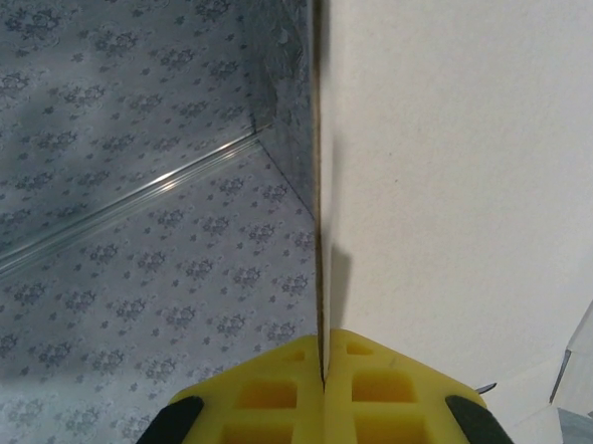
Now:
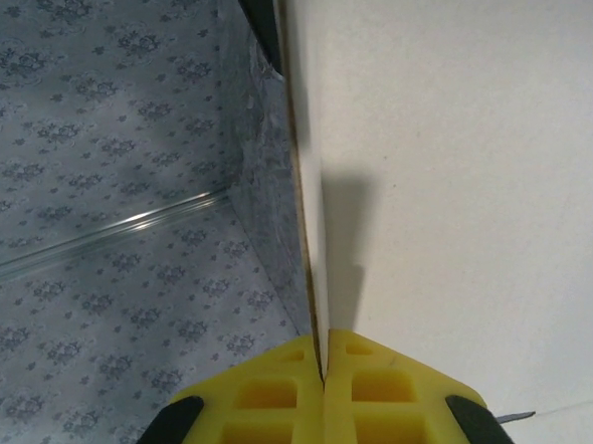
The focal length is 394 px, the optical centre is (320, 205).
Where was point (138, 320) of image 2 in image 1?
[193, 273]
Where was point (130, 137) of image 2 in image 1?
[155, 90]
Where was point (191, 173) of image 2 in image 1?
[220, 121]
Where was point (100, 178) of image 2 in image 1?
[132, 137]
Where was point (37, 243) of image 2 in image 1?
[82, 210]
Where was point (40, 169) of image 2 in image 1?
[73, 136]
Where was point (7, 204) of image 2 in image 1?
[48, 175]
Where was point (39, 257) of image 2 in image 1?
[87, 223]
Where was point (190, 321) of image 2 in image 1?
[243, 269]
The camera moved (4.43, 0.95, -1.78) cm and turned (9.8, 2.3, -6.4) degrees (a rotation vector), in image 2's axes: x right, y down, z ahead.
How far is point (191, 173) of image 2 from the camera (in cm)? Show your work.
Match in image 1: (220, 121)
Lens distortion: small
With the camera's turn undone = (220, 121) rotated by (-9.8, -2.3, 6.4) degrees = (212, 178)
Parallax in x = 212 - 191 = 21 px
Pixels from centre = 212 - 320 = -108 px
Depth = (focal length × move right - pixels from centre × move ahead) / parallax = (394 × 4.43 - (-108) × (-1.78)) / 21 = (1745.42 - 192.24) / 21 = 1553.18 / 21 = 74.0 cm
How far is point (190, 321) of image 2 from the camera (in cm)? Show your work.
Match in image 1: (243, 269)
Lens distortion: small
With the camera's turn undone = (243, 269) rotated by (-9.8, -2.3, 6.4) degrees = (212, 331)
Parallax in x = 212 - 190 = 22 px
Pixels from centre = 212 - 320 = -108 px
Depth = (focal length × move right - pixels from centre × move ahead) / parallax = (394 × 4.43 - (-108) × (-1.78)) / 22 = (1745.42 - 192.24) / 22 = 1553.18 / 22 = 70.6 cm
